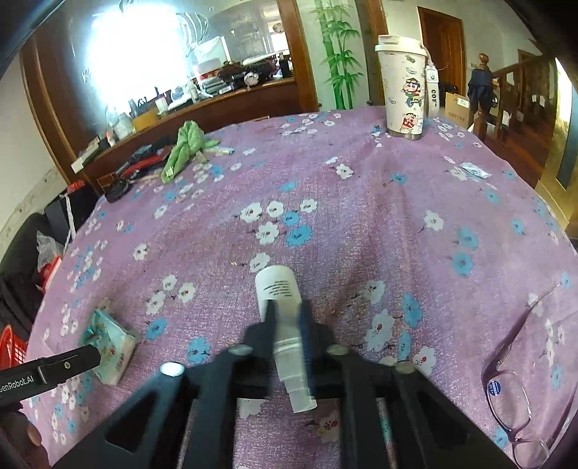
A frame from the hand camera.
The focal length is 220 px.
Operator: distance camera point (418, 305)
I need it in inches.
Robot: 5.2 in
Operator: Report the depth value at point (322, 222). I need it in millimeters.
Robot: 212 mm
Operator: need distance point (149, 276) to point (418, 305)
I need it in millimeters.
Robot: 255 mm
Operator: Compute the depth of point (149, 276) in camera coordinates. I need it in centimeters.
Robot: 21.1 cm
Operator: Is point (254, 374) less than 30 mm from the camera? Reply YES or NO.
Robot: NO
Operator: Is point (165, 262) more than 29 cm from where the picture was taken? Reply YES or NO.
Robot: NO
